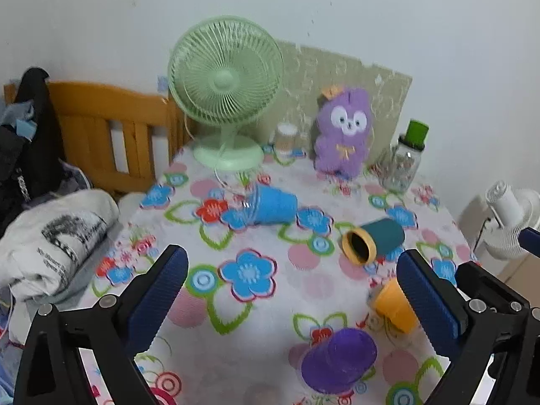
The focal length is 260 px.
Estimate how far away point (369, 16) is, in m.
0.537
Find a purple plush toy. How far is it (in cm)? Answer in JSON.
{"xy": [343, 133], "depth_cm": 60.2}
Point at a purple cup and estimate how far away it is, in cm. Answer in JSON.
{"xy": [338, 359], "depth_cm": 18.9}
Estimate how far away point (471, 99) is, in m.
0.633
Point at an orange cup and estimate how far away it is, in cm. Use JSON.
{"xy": [393, 305], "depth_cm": 29.3}
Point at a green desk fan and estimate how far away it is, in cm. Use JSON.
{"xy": [225, 91], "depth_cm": 43.1}
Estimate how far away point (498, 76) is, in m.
0.583
